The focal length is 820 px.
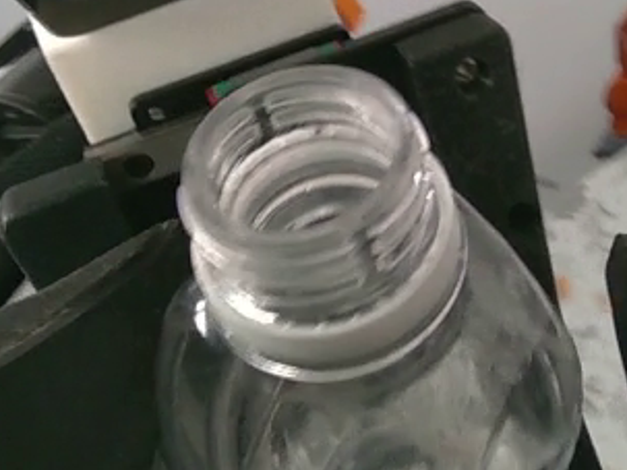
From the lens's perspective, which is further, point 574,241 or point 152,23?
point 574,241

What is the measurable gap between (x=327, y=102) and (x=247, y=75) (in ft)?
0.253

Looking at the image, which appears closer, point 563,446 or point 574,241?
point 563,446

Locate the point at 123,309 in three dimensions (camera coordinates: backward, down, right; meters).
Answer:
(-0.121, 0.010, -0.027)

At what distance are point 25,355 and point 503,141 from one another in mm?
104

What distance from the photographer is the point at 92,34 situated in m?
0.162

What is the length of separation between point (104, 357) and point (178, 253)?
1.38 inches

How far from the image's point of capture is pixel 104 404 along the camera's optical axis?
0.116 meters

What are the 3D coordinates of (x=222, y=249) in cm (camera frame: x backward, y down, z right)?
(-9.6, 0.1, -1.0)

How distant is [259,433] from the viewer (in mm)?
111

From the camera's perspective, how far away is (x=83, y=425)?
0.109 meters

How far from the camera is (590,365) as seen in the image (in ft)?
2.029

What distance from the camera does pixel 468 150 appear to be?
6.40 inches

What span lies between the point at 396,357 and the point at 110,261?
50mm

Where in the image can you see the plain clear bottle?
(361,437)

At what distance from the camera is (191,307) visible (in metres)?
0.130

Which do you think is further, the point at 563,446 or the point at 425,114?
the point at 425,114

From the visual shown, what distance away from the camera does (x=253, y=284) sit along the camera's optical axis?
0.097m
